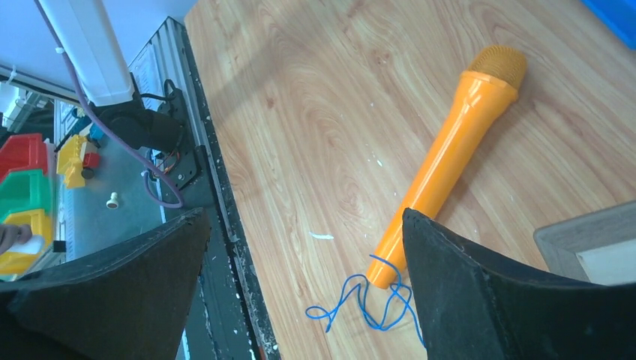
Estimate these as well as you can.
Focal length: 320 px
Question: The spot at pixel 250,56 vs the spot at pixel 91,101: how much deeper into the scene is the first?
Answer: approx. 3.1in

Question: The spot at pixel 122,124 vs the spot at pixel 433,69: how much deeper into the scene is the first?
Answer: approx. 5.0in

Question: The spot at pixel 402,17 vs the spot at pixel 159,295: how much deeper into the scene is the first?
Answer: approx. 10.4in

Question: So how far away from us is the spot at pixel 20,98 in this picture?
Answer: approx. 44.9in

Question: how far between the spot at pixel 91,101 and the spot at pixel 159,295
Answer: approx. 17.3in

